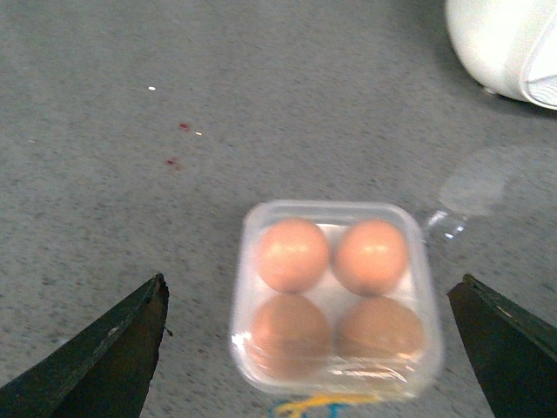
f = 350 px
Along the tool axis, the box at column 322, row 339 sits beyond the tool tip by 3.5 cm.
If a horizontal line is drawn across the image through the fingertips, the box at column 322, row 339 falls below it.
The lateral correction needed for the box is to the right.
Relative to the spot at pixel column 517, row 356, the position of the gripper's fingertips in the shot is higher.
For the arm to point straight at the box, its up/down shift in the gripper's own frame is 6.4 cm down.
